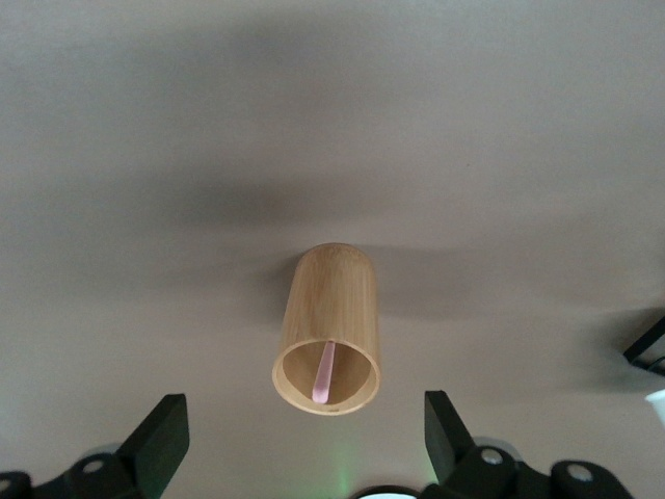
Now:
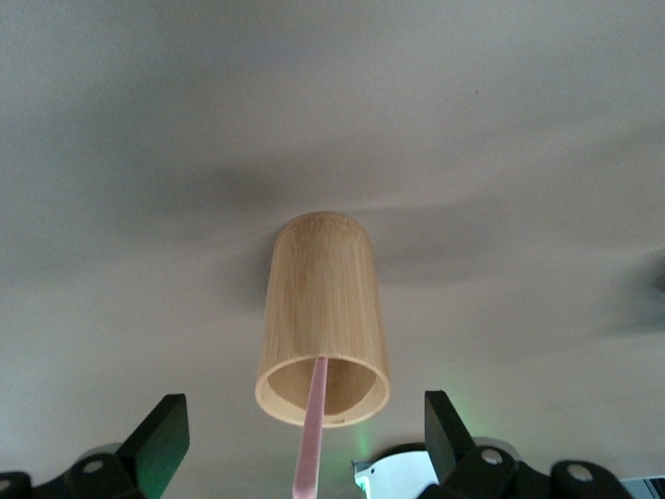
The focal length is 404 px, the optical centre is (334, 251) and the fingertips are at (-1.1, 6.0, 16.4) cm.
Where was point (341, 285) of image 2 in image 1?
[350, 296]
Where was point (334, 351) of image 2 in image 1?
[340, 338]
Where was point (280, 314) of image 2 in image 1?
[300, 311]
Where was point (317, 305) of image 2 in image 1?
[330, 306]
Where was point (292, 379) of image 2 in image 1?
[300, 371]
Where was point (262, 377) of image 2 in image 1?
[280, 355]
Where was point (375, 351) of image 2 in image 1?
[372, 348]
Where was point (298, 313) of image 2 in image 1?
[315, 310]
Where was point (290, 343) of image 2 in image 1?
[307, 330]
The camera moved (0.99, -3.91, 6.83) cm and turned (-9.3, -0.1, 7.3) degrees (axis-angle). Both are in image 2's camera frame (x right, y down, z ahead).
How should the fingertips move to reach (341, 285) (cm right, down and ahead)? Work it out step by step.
Match in image 1: (350, 296)
Lens distortion: small
Corrected for the turn = (350, 296) rotated by (9.3, 0.1, -7.3) degrees = (352, 228)
Disparity in y = 228 − 285 = -57 px
Pixels from centre = 228 − 251 = -23 px
Depth = (focal length × move down − pixels from centre × move ahead) / disparity = (404 × (-3.91) − (-23) × 6.83) / (-57) = (-1579.64 − (-157.09)) / (-57) = -1422.55 / (-57) = 25.0 cm
Right of the camera = (x − centre x) × depth / focal length = (341 − 334) × 25.0 / 404 = 0.4 cm
Down from the camera = (y − centre y) × depth / focal length = (285 − 251) × 25.0 / 404 = 2.1 cm
From the fingertips = (right, down, depth) − fingertips = (0.4, 2.1, 25.0) − (-1.1, 6.0, 16.4) = (1.5, -3.9, 8.6) cm
Between the fingers? no
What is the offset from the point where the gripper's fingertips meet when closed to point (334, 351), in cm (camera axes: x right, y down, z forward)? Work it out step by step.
Match in image 1: (340, 338)
Lens distortion: small
Corrected for the turn = (340, 338) rotated by (9.3, 0.1, -7.3) degrees = (347, 270)
Disparity in y = 270 − 351 = -81 px
Pixels from centre = 270 − 251 = 19 px
Depth = (focal length × move down − pixels from centre × move ahead) / disparity = (404 × (-3.91) − 19 × 6.83) / (-81) = (-1579.64 − 129.77) / (-81) = -1709.41 / (-81) = 21.1 cm
Right of the camera = (x − centre x) × depth / focal length = (334 − 334) × 21.1 / 404 = 0.0 cm
Down from the camera = (y − centre y) × depth / focal length = (351 − 251) × 21.1 / 404 = 5.2 cm
From the fingertips = (right, down, depth) − fingertips = (0.0, 5.2, 21.1) − (-1.1, 6.0, 16.4) = (1.1, -0.8, 4.7) cm
Between the fingers? no
